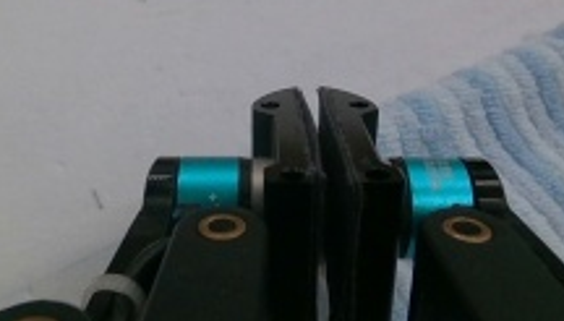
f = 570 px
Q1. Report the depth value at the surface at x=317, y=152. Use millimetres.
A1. It's 87 mm away.

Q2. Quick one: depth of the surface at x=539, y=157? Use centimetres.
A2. Approximately 15.2 cm.

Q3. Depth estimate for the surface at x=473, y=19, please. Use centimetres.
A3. Maybe 19.1 cm.

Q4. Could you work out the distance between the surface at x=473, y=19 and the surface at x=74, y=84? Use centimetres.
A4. Estimated: 13.1 cm.

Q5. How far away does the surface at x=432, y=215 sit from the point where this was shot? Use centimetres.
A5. It's roughly 7.5 cm from the lens.

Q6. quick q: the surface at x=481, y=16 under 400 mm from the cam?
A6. Yes

